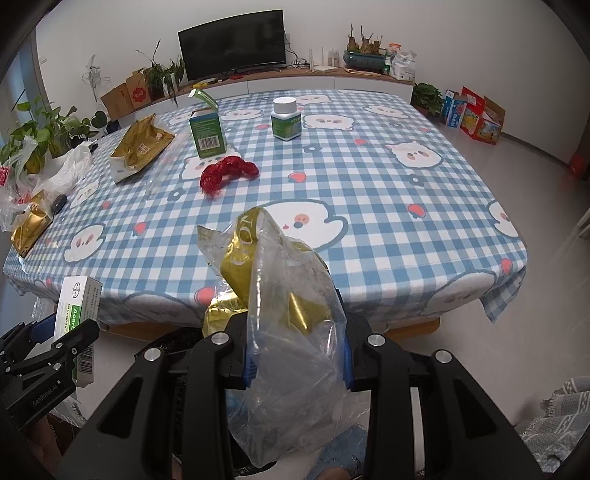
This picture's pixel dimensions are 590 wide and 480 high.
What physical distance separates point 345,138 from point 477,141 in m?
1.95

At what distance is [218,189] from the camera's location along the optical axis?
28.3 cm

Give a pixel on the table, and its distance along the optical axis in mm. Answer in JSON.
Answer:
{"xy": [369, 207], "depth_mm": 256}

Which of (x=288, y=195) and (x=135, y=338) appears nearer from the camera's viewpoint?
(x=288, y=195)

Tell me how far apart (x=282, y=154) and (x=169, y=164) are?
20.9cm

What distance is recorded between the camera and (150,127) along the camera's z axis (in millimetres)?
357

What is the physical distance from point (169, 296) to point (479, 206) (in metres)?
0.41

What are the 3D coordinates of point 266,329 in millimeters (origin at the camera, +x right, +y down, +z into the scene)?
(-12, 30, 73)

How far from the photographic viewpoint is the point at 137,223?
257 mm

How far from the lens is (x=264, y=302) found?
74 mm

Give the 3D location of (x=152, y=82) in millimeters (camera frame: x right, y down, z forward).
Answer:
(-1063, -1125, 1061)

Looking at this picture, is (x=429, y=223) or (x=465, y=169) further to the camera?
(x=465, y=169)

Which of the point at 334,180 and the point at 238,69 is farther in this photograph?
the point at 238,69

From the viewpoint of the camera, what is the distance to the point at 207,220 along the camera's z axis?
0.25 metres

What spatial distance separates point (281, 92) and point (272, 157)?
37.1 cm

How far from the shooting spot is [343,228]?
0.24m

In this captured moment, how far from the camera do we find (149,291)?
0.20 meters

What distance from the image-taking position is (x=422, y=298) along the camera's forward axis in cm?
20.0
